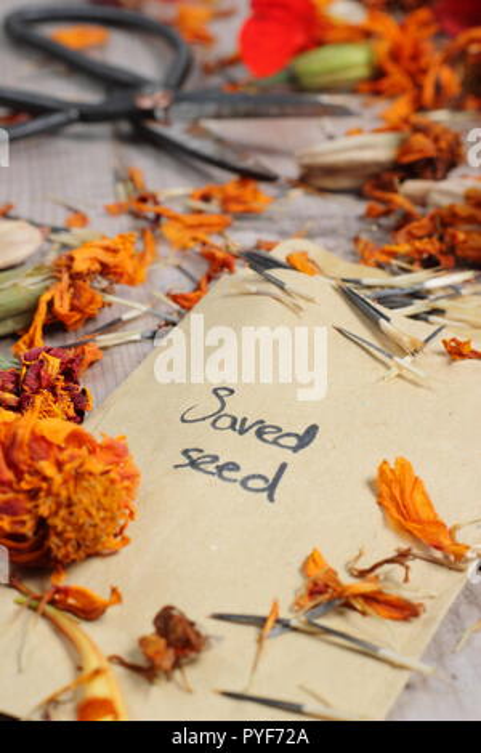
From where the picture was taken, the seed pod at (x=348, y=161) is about 230 millimeters away.
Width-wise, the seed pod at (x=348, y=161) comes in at 9 millimeters.
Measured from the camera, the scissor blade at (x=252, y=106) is 248 millimeters away.
